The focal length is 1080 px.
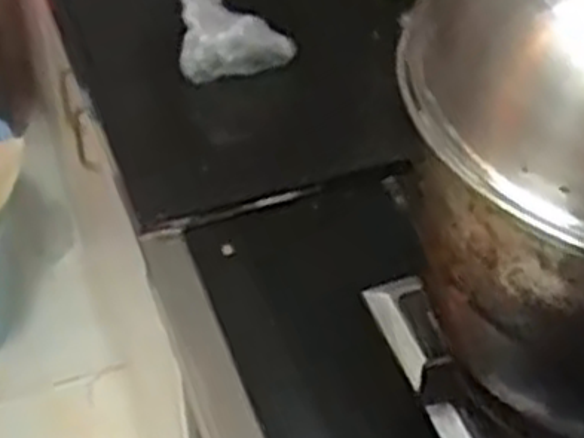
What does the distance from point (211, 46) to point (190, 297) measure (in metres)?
0.231

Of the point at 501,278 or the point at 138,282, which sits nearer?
the point at 501,278

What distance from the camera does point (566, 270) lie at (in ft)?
1.677

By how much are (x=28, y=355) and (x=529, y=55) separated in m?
1.293

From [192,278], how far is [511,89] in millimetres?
369

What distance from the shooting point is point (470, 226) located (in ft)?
1.731

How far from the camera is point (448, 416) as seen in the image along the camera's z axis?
686 millimetres

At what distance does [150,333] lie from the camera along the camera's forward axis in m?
1.636

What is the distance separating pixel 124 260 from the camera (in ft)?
5.431

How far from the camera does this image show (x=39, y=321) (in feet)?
5.492

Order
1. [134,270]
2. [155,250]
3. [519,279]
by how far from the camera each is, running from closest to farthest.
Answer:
[519,279] → [155,250] → [134,270]

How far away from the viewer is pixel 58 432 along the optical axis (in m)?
1.729

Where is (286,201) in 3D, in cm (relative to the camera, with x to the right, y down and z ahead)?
(-0.5, -1.4, 83.8)

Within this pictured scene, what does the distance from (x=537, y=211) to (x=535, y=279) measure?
0.043 meters

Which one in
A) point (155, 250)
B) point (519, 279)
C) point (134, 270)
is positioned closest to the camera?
point (519, 279)

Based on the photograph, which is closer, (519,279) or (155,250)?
(519,279)

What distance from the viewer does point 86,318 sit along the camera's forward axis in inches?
65.10

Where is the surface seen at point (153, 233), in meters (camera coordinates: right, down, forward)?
(-0.104, 0.011, 0.808)

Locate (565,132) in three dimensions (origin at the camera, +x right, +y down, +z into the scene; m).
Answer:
(0.135, -0.043, 0.534)

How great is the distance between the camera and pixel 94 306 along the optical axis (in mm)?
1648

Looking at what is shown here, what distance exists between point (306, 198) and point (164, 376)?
0.895m

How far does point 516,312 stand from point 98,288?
117.1cm

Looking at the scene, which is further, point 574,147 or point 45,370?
point 45,370
